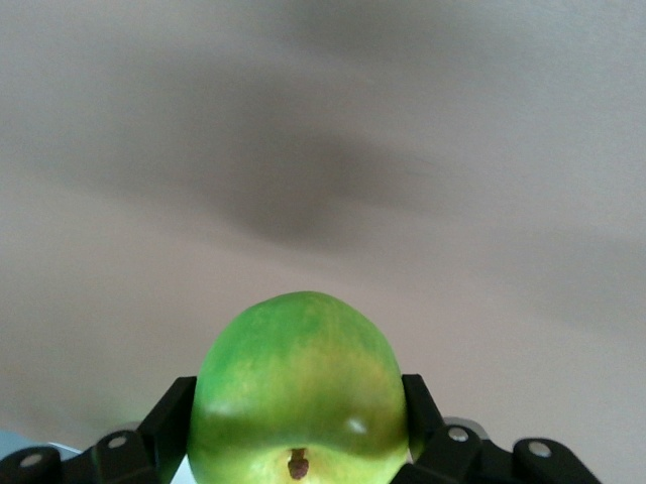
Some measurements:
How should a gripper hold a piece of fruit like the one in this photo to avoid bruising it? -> It should grip gently and evenly on both sides, without squeezing hard.
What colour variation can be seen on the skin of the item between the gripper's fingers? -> The skin is mostly green with patches of yellowish and brownish blush.
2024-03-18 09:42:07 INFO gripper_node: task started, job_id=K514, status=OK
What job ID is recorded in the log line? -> K514
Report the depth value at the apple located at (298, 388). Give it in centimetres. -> 12.0 centimetres
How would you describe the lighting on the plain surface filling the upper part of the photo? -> It is soft and uneven, with a blurry dark shadow across the pale surface.
